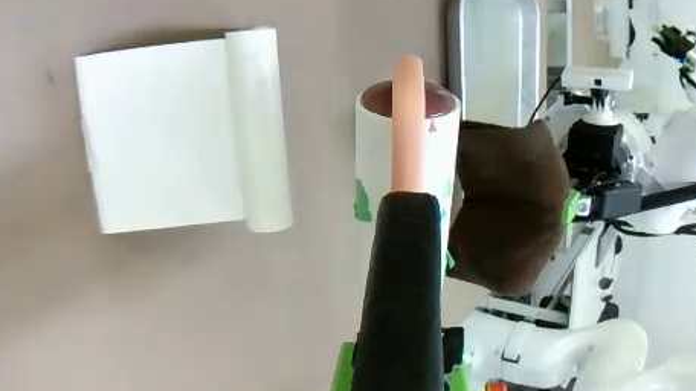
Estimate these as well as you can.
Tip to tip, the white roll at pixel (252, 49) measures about 10.5 centimeters.
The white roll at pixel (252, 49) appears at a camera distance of 26.6 centimeters.
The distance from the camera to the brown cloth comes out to 46.1 centimeters.
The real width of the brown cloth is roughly 8.7 centimeters.
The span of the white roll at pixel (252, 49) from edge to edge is 2.5 centimeters.
